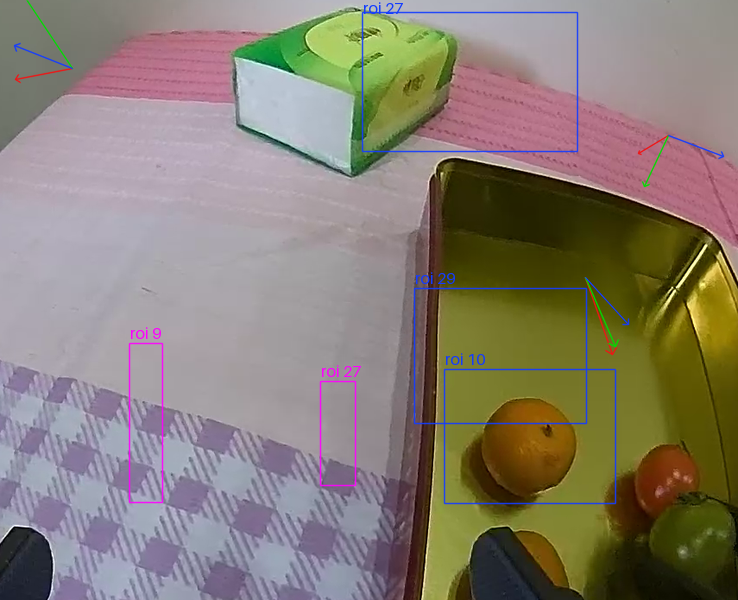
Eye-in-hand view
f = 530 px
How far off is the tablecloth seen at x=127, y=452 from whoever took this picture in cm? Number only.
18.7

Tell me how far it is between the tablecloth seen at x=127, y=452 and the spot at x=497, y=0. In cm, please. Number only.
44.5

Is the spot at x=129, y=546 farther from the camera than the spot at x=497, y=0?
No.

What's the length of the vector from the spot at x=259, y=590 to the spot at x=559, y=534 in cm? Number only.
12.0

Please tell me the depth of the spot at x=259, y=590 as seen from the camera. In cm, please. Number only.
16.2

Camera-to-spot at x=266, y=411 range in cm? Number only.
20.9

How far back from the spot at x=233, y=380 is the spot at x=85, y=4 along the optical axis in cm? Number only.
23.0

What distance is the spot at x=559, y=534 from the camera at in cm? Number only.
19.0

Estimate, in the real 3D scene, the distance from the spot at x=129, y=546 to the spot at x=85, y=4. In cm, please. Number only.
54.0

